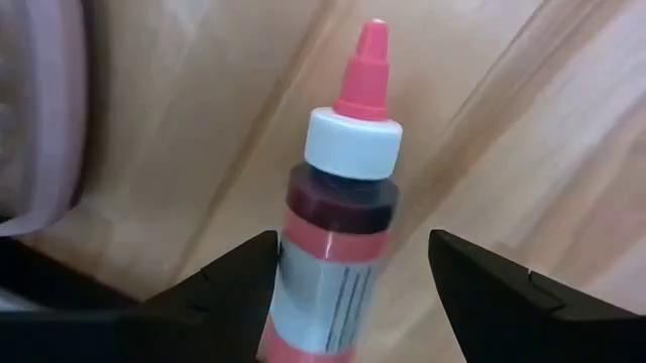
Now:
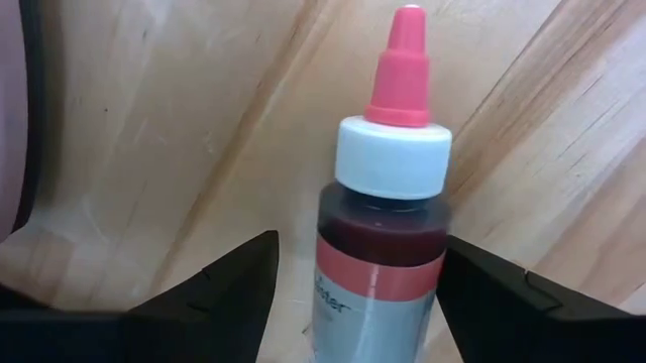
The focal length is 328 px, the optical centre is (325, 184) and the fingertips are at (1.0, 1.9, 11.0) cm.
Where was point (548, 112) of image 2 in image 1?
[525, 108]
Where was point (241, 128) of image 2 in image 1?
[258, 124]
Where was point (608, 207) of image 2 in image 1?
[583, 189]
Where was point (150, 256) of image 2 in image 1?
[180, 235]
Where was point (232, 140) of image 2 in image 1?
[250, 134]
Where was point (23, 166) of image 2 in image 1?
[79, 153]
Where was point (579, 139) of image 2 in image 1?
[555, 131]
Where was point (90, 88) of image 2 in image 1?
[132, 90]
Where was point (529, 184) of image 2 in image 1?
[510, 171]
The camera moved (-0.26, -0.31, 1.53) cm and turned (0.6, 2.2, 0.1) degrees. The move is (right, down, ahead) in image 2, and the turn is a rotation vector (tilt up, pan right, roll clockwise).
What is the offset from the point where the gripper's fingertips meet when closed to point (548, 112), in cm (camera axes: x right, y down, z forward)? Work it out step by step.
Same point in image 1: (525, 108)
Lens distortion: small
Without the rotation = (525, 108) rotated by (-0.6, -2.2, -0.1) degrees = (508, 113)
Disparity in x = 508 - 548 = -40 px
Pixels from centre = 508 - 325 = 183 px
Depth = (focal length * move right - pixels from centre * move ahead) / disparity = (328 * (-0.26) - 183 * 1.53) / (-40) = (-85.28 - 279.99) / (-40) = -365.27 / (-40) = 9.1 cm
Right of the camera = (x - centre x) * depth / focal length = (548 - 325) * 9.1 / 328 = 6.2 cm
Down from the camera = (y - centre y) * depth / focal length = (112 - 184) * 9.1 / 328 = -2.0 cm
Offset = (right, down, depth) - fingertips = (6.2, -2.0, 9.1) - (1.0, 1.9, 11.0) = (5.2, -3.9, -1.9) cm
Is that point where the fingertips would close? no
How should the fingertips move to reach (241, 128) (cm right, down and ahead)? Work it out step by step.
Same point in image 1: (258, 124)
Lens distortion: small
Without the rotation = (258, 124) rotated by (-0.6, -2.2, -0.1) degrees = (245, 127)
Disparity in x = 245 - 241 = 4 px, too small to triangulate
Estimated depth ≈ 9.6 cm
Right of the camera = (x - centre x) * depth / focal length = (241 - 325) * 9.6 / 328 = -2.5 cm
Down from the camera = (y - centre y) * depth / focal length = (128 - 184) * 9.6 / 328 = -1.6 cm
Offset = (right, down, depth) - fingertips = (-2.5, -1.6, 9.6) - (1.0, 1.9, 11.0) = (-3.5, -3.5, -1.4) cm
Is that point where the fingertips would close? no
